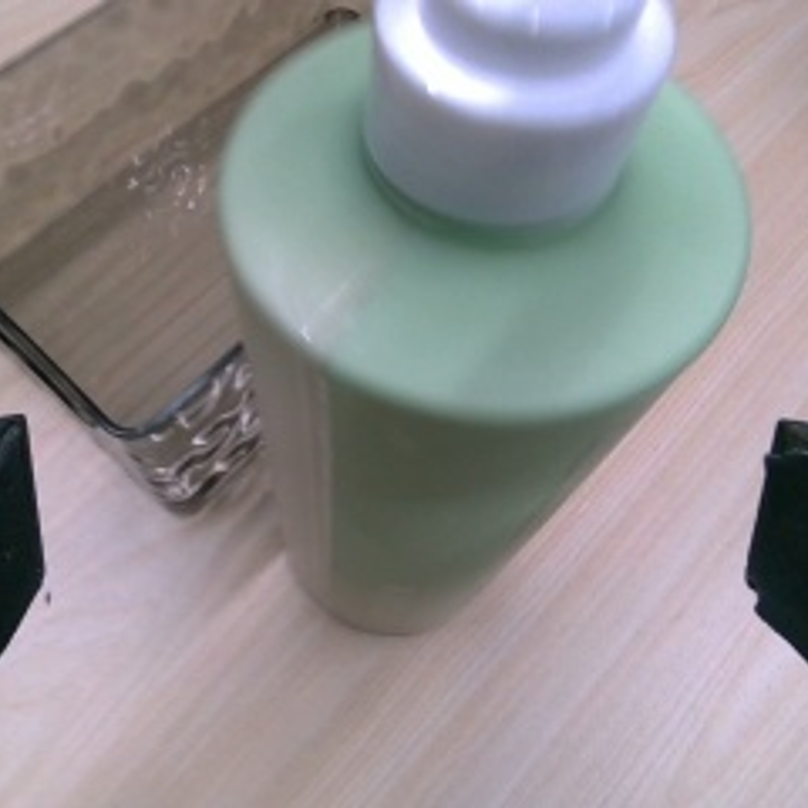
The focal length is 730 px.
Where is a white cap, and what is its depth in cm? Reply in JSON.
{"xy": [516, 85], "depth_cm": 7.9}
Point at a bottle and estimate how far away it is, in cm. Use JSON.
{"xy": [483, 186], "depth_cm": 9.0}
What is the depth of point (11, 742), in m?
0.242
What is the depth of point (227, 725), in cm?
24.4
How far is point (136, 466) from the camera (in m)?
0.235
